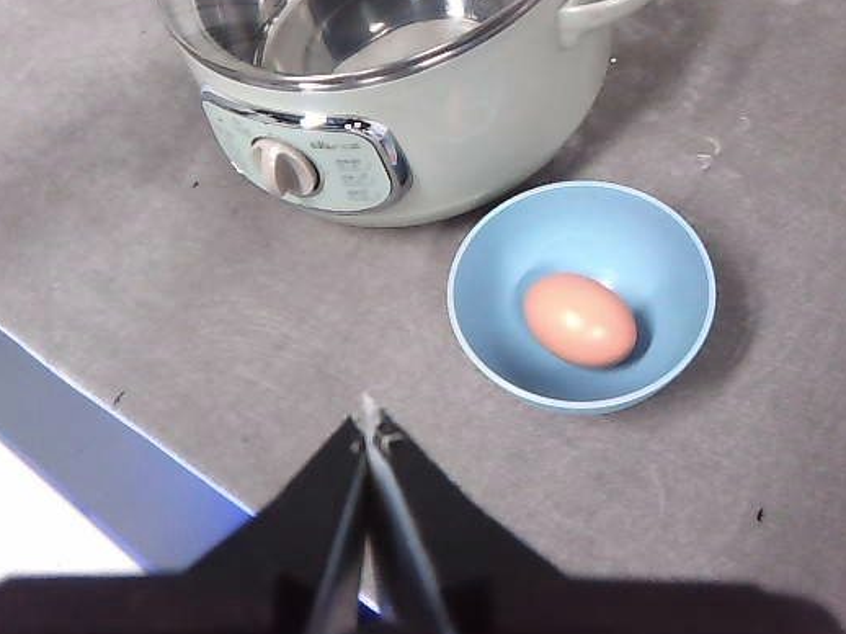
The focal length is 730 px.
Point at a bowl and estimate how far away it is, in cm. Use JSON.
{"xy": [610, 234], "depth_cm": 38.2}
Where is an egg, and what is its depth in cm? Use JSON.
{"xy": [577, 317], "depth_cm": 35.8}
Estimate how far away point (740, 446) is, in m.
0.346
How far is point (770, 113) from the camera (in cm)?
42.6
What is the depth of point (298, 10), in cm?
47.2
